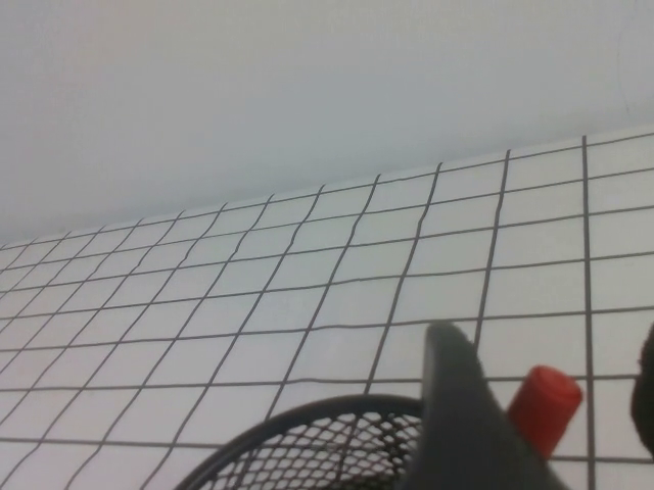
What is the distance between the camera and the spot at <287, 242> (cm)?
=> 46.2 cm
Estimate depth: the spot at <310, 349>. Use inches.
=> 13.5 in
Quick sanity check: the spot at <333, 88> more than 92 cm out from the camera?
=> No
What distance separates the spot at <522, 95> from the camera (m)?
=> 0.435 m
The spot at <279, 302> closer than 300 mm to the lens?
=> No
